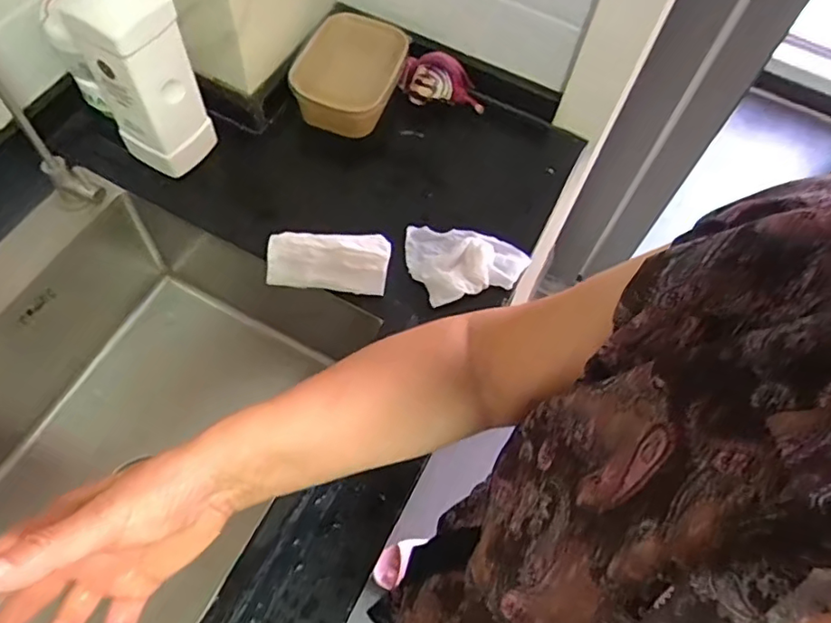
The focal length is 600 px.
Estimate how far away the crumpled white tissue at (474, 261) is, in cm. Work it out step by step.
Opposite edges: (404, 249), (531, 261)
True size ≈ 14.2 cm
Size in the image = sqrt((531 - 404)^2 + (261 - 249)^2) = 128 px
Distance from the camera = focal length * true size / size in the image = 600 * 14.2 / 128 = 66.6 cm
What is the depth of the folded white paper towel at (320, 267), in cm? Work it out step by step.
Opposite edges: (266, 261), (388, 264)
True size ≈ 13.2 cm
Size in the image = sqrt((388 - 266)^2 + (264 - 261)^2) = 122 px
Distance from the camera = focal length * true size / size in the image = 600 * 13.2 / 122 = 64.9 cm
